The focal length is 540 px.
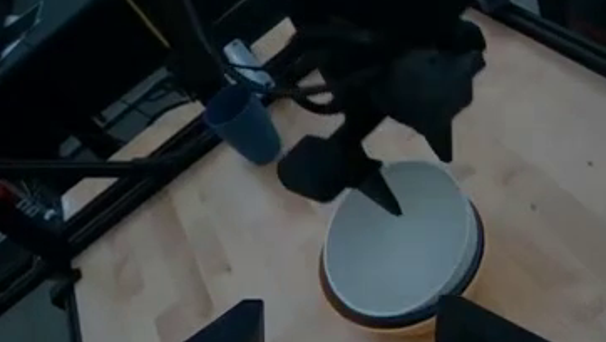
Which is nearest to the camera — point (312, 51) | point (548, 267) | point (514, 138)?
point (312, 51)

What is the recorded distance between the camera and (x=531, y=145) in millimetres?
600

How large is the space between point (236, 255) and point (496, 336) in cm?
64.6

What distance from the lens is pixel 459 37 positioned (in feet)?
1.173

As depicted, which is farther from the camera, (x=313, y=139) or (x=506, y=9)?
(x=506, y=9)

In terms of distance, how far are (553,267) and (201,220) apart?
1.561 ft

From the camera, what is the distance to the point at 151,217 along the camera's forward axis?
0.853 m

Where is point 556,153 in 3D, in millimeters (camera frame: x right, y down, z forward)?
(265, -18, 578)

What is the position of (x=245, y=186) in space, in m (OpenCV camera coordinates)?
(-0.083, 0.024, 0.788)

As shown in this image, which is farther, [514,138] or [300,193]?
[514,138]

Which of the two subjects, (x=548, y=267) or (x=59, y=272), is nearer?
(x=548, y=267)

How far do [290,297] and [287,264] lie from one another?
0.049 metres

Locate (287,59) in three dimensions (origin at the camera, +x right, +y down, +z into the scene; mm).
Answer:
(-26, -177, 902)

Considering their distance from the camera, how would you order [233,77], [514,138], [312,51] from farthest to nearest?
[233,77]
[514,138]
[312,51]

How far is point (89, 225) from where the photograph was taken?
2.933ft

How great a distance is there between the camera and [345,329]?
565mm

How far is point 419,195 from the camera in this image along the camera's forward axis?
0.478 metres

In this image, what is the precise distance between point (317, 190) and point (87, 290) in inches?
22.43

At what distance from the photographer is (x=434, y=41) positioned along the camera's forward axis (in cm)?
35.0

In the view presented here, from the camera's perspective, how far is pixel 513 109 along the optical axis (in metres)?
0.642

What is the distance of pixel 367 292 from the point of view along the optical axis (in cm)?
46.6

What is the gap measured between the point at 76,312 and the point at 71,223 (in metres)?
0.181

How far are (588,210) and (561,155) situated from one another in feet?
0.248
